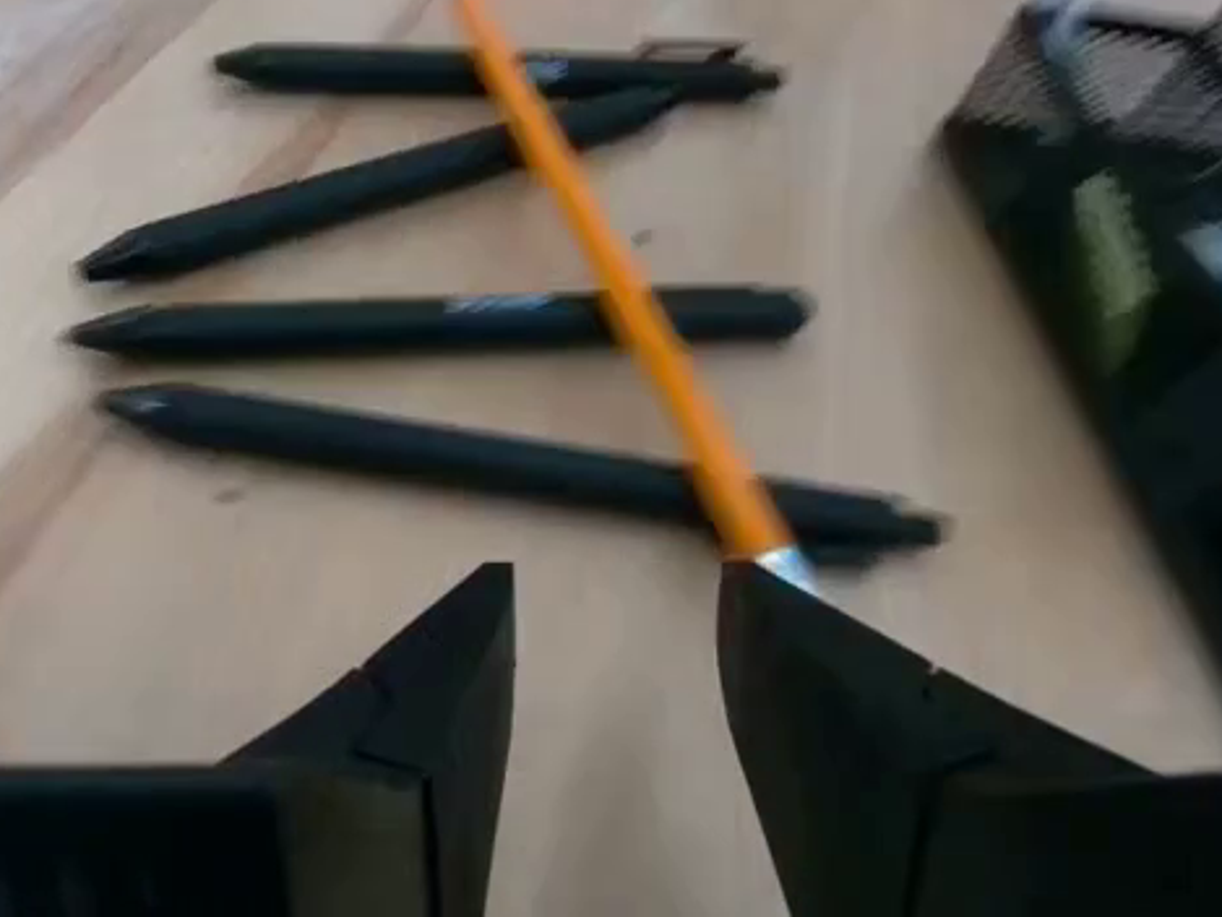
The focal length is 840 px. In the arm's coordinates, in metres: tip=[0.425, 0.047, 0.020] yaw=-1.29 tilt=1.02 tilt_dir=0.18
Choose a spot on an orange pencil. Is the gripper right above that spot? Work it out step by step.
Orange pencil: pixel (738, 504)
Spot straight below the gripper: (574, 670)
Gap right in the image ≈ 0.023 m
Gap up in the image ≈ 0.022 m
Image right, in the arm's axes = (cos(yaw), sin(yaw)) = (cos(-1.29), sin(-1.29)) = (0.277, -0.961)
Image up, in the arm's axes = (-sin(yaw), cos(yaw)) = (0.961, 0.277)
Move = gap right · image right + gap up · image up = 0.023 · (0.277, -0.961) + 0.022 · (0.961, 0.277) = (0.028, -0.016) m
Goal = tip + move = (0.425, 0.047) + (0.028, -0.016) = (0.453, 0.031) m
Length of the move = √(0.028² + (-0.016)²) = 0.032 m
Lined up (within 0.02 m)? 0.032 ≥ 0.02, so no
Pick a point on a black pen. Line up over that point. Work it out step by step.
Black pen: pixel (298, 209)
Spot straight below the gripper: (574, 670)
Gap right in the image ≈ -0.055 m
Gap up in the image ≈ 0.086 m
Image right, in the arm's axes = (cos(yaw), sin(yaw)) = (cos(-1.29), sin(-1.29)) = (0.277, -0.961)
Image up, in the arm's axes = (-sin(yaw), cos(yaw)) = (0.961, 0.277)
Move = gap right · image right + gap up · image up = -0.055 · (0.277, -0.961) + 0.086 · (0.961, 0.277) = (0.067, 0.077) m
Goal = tip + move = (0.425, 0.047) + (0.067, 0.077) = (0.492, 0.124) m
Length of the move = √(0.067² + 0.077²) = 0.102 m
Lined up before the move (within 0.02 m)? 0.102 ≥ 0.02, so no
